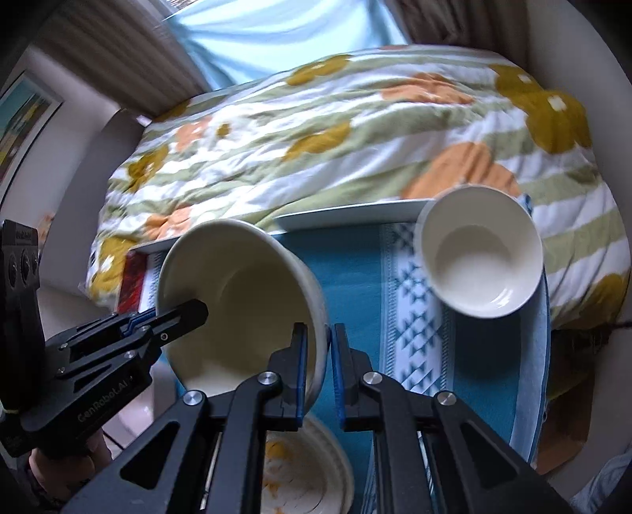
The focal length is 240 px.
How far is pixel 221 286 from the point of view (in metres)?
0.166

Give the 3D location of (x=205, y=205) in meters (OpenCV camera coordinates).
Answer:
(-0.361, -0.210, 0.712)

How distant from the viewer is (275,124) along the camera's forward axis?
2.260ft

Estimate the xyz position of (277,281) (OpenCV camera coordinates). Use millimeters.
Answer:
(-27, 8, 166)

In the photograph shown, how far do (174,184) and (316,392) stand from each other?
975 millimetres

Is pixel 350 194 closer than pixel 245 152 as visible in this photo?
Yes

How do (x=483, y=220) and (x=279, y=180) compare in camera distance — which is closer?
(x=483, y=220)

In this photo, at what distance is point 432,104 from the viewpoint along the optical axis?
0.436m

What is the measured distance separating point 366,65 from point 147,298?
3.041ft

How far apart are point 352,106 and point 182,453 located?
30.04 inches

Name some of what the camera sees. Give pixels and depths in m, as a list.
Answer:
- smaller white bowl (480, 253): 0.197 m
- decorated plate (316, 471): 0.174 m

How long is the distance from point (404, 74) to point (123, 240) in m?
1.185

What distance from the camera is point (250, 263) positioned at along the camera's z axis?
164mm

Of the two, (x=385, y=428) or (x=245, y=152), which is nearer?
(x=385, y=428)

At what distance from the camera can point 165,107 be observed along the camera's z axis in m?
1.005

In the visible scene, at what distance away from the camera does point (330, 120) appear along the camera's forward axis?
1.951 feet

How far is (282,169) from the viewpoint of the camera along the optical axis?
0.544 meters

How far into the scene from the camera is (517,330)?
0.551ft
